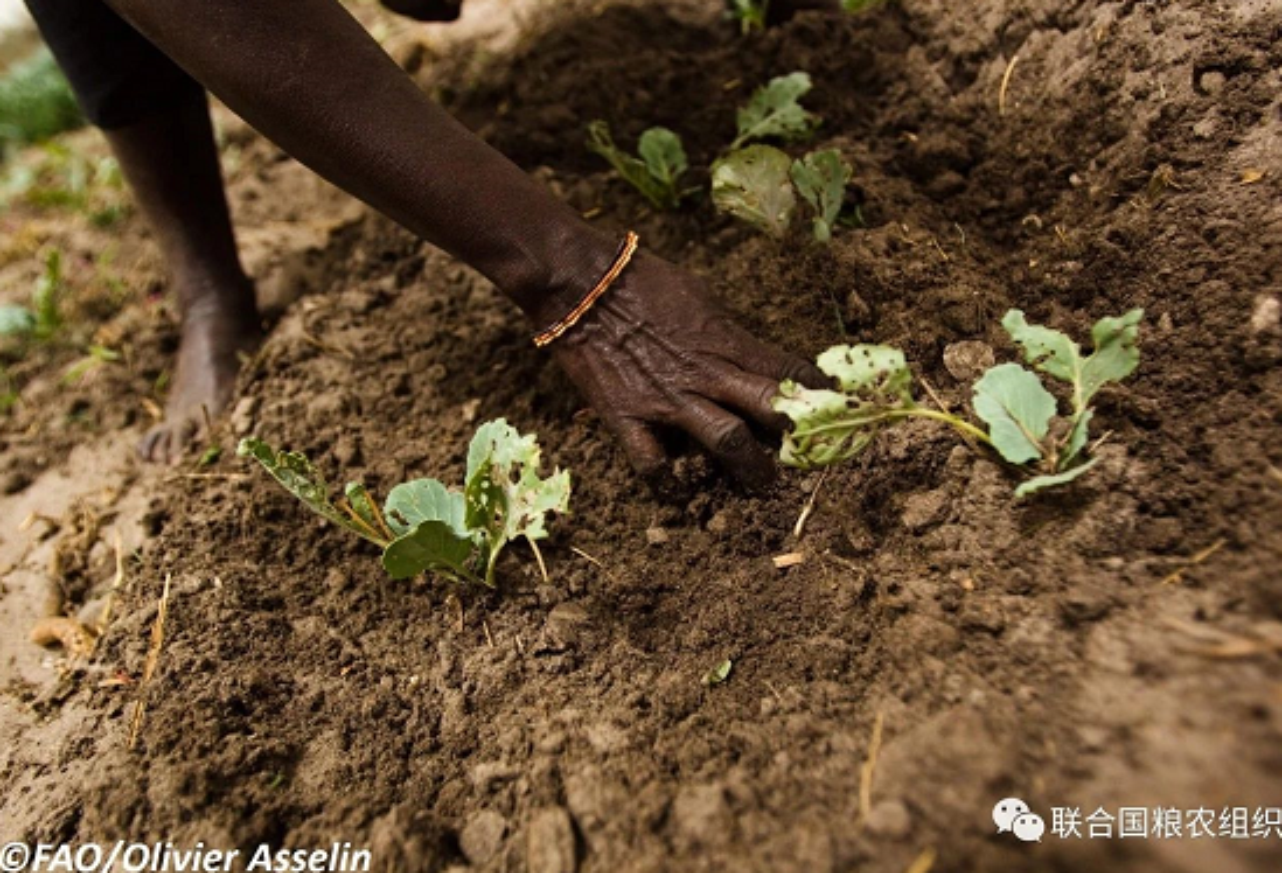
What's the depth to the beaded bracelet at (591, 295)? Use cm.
Approximately 55.1 cm.
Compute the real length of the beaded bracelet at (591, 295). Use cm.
6.7 cm or so.
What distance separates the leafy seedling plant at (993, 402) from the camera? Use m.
It's roughly 0.476 m from the lens.
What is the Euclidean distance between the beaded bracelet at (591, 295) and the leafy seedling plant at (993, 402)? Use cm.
About 18.4 cm, straight-line.
